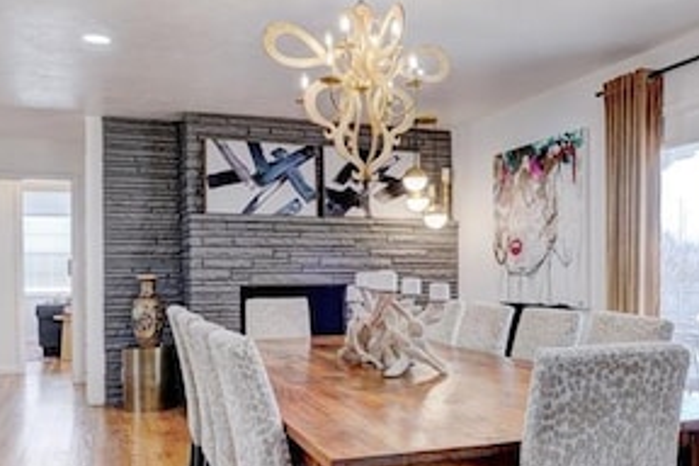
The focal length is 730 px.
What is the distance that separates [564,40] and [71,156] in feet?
17.6

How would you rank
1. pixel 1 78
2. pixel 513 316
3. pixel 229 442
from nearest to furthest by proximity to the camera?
1. pixel 229 442
2. pixel 513 316
3. pixel 1 78

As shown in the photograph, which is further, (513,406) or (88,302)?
(88,302)

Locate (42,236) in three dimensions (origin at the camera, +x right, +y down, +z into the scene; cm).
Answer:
(-468, 8, 1157)

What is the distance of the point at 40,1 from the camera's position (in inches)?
141

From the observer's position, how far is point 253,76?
4.93 m

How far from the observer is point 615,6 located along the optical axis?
11.7 feet

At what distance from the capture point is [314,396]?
92.2 inches

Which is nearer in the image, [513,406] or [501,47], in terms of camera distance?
[513,406]

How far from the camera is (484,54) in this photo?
440cm

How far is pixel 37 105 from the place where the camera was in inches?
232

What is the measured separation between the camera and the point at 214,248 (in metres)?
6.03

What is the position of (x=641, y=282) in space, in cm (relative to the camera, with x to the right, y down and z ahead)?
(169, 29, 405)

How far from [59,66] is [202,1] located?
5.37ft

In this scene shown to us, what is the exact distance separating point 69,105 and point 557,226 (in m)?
3.87

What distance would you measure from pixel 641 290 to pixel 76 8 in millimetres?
3336

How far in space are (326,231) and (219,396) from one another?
4.04m

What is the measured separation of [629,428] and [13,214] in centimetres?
836

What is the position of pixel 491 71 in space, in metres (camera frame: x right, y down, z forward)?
(0.96, -1.06, 4.80)

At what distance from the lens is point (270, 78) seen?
4988 mm

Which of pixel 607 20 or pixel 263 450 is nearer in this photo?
pixel 263 450

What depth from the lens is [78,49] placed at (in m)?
4.38

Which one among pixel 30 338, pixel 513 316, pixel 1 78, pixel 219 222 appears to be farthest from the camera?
pixel 30 338
